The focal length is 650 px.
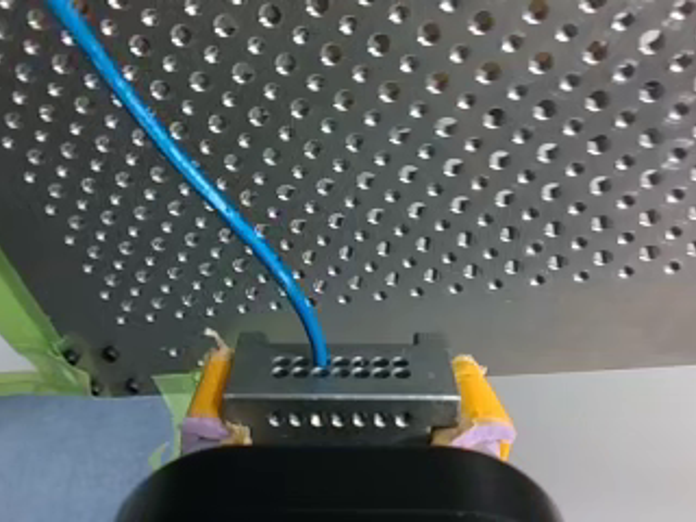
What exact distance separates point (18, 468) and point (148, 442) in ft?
0.41

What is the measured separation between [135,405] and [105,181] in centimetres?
30.1

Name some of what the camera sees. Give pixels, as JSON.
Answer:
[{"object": "grey metal connector", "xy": [338, 377]}]

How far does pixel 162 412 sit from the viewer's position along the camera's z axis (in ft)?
1.87

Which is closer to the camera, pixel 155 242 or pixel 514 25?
pixel 514 25

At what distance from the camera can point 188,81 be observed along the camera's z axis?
28.7 cm

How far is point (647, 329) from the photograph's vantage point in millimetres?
335

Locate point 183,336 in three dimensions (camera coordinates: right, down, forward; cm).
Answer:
(-9.9, 4.5, 39.0)

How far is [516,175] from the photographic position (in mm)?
292

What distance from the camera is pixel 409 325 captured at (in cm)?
35.7

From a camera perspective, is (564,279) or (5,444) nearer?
(564,279)

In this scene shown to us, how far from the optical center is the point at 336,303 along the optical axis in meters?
0.35

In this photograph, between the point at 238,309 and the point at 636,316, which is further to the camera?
the point at 238,309

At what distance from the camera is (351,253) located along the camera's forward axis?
33.6 centimetres

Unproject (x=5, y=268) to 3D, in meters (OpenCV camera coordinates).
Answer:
(-0.199, 0.004, 0.377)

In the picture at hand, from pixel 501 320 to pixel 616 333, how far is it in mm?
58

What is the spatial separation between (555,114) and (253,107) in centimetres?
12.8

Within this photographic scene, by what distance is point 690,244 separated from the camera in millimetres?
304
